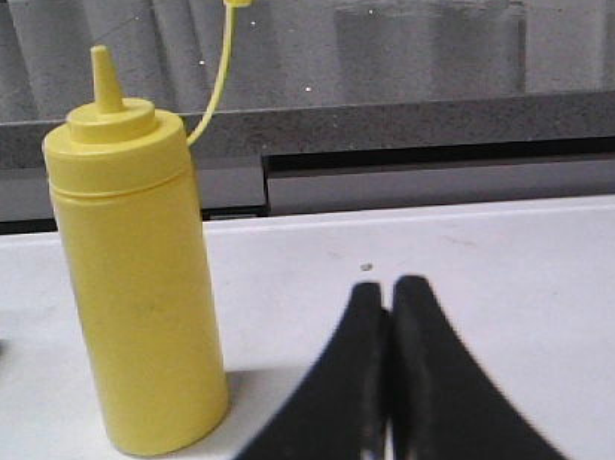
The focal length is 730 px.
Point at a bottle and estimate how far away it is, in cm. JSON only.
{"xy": [122, 192], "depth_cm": 31.6}
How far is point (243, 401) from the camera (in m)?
0.40
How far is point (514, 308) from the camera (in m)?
0.47
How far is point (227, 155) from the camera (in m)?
0.59
